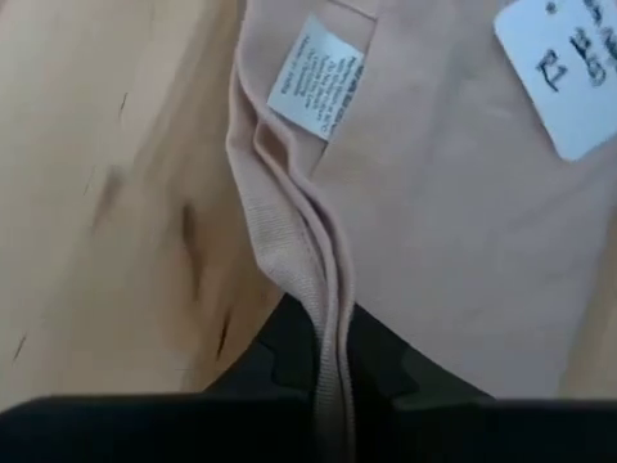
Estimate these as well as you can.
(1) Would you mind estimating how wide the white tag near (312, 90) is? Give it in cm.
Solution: My estimate is 2.3 cm.
